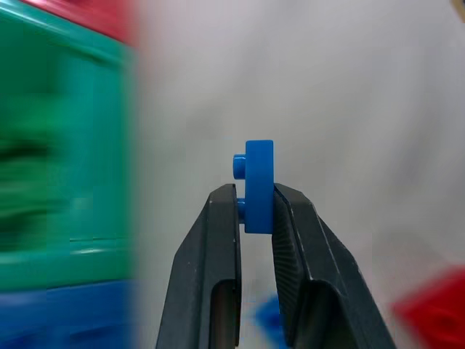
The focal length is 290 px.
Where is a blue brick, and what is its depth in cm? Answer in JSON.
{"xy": [258, 185], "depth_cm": 8.8}
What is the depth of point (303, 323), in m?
0.065
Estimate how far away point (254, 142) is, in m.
0.090
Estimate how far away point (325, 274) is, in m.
0.060
